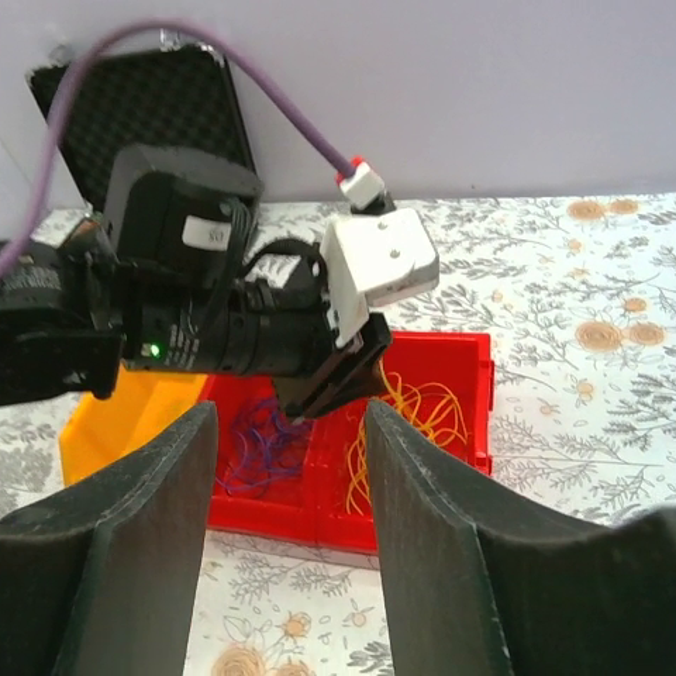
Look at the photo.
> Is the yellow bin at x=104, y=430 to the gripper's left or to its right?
left
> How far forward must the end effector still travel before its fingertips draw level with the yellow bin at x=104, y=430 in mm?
approximately 199 mm
